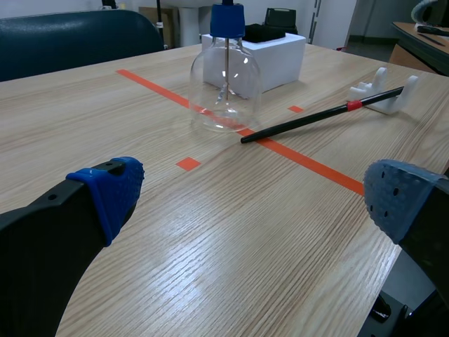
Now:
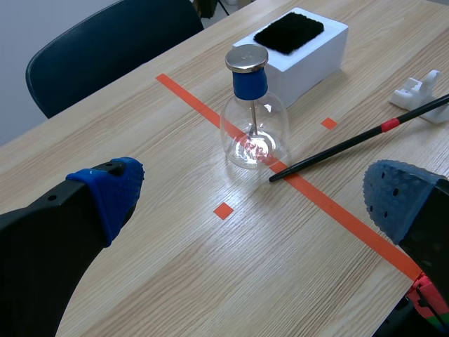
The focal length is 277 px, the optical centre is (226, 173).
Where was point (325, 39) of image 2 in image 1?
[287, 40]
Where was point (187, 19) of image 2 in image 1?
[152, 42]
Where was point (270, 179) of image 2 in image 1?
[241, 140]
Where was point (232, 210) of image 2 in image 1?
[199, 163]
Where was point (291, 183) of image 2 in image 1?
[265, 145]
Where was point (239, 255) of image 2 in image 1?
[209, 202]
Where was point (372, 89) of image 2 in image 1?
[329, 93]
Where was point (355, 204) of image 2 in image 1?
[335, 162]
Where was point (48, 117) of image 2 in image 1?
out of view
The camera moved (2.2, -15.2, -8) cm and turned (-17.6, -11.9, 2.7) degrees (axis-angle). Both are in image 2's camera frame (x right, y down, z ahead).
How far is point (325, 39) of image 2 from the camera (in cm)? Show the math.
In image 1: (287, 40)
Lens distortion: small
Corrected for the turn = (287, 40) rotated by (17.6, 11.9, -2.7) degrees = (365, -112)
Disparity in y = -112 − 39 = -151 px
Pixels from centre = -112 − 173 = -285 px
Depth = (focal length × move down − pixels from centre × move ahead) ÷ disparity = (277 × (-15.2) − (-285) × (-8)) ÷ (-151) = (-4210.4 − 2280) ÷ (-151) = -6490.4 ÷ (-151) = 43.0 cm
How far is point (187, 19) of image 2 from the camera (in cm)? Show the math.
In image 1: (152, 42)
Lens distortion: small
Corrected for the turn = (152, 42) rotated by (17.6, 11.9, -2.7) degrees = (193, -72)
Disparity in y = -72 − 19 = -91 px
Pixels from centre = -72 − 173 = -245 px
Depth = (focal length × move down − pixels from centre × move ahead) ÷ disparity = (277 × (-15.2) − (-245) × (-8)) ÷ (-91) = (-4210.4 − 1960) ÷ (-91) = -6170.4 ÷ (-91) = 67.8 cm
